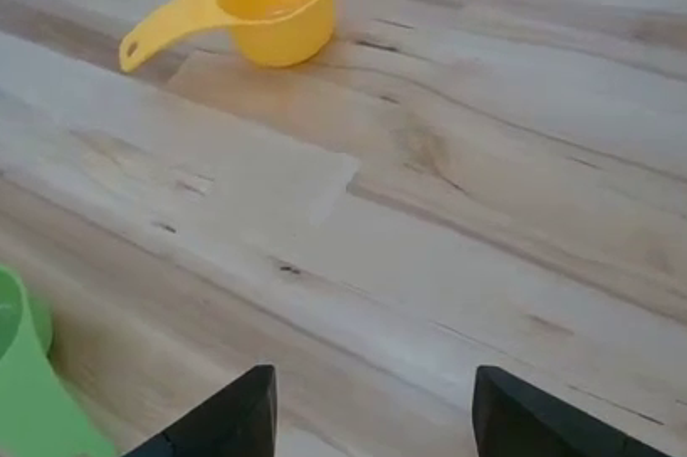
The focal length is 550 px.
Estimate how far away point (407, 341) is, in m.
0.248
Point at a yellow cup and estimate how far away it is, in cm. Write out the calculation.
Location: (279, 22)
Endpoints: (130, 32), (334, 26)
Span in the image = √((334 − 130)² + (32 − 26)²) = 204 px
True span ≈ 12.2 cm
Distance from the camera = focal length × true span ÷ span in the image = 550 × 12.2 ÷ 204 = 32.9 cm
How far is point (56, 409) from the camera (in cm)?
23.4
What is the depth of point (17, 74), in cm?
38.3
